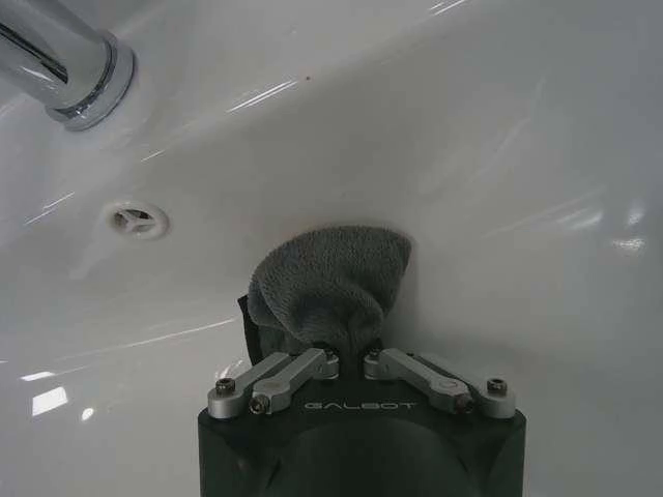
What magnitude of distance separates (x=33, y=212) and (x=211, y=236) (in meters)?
0.091

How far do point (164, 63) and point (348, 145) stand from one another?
0.294 ft

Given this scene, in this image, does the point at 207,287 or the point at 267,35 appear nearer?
the point at 267,35

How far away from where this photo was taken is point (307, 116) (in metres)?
0.163

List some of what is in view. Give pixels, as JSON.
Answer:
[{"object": "towel", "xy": [328, 279]}]

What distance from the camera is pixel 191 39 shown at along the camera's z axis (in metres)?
0.177

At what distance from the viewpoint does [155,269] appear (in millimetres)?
229

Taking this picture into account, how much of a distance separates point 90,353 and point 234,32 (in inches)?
8.95

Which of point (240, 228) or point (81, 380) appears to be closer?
point (240, 228)

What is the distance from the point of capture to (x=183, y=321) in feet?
0.819

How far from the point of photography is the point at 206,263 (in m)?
0.225

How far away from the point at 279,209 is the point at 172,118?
6.2 cm

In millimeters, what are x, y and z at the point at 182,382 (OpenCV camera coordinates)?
(-92, 84, 256)

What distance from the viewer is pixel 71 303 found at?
251 mm

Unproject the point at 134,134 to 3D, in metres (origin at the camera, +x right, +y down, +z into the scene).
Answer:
(-0.087, -0.053, 0.180)

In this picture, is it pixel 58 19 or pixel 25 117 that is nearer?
pixel 58 19

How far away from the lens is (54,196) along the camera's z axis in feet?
0.644

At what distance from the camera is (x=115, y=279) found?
235 millimetres
